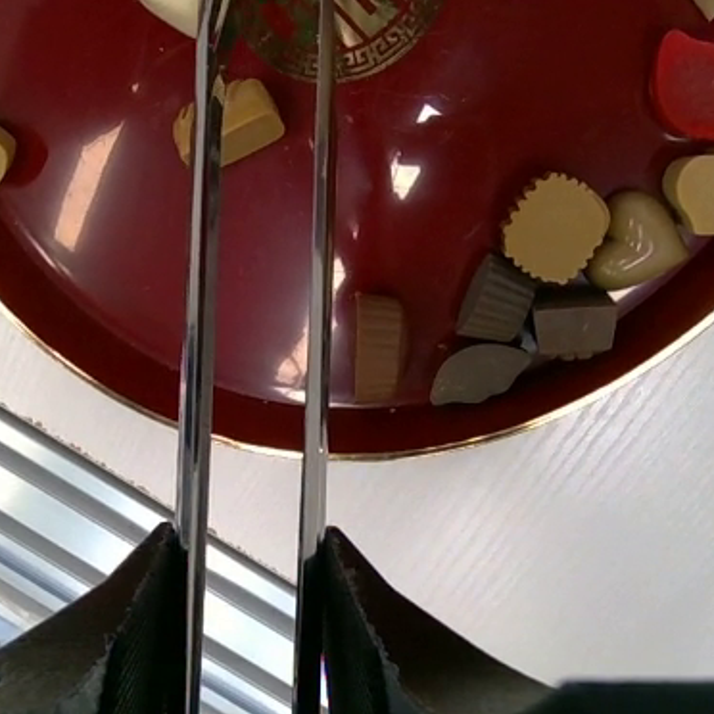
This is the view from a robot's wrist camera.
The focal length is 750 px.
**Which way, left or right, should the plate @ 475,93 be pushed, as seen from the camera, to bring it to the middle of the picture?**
left

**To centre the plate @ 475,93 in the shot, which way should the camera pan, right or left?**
right

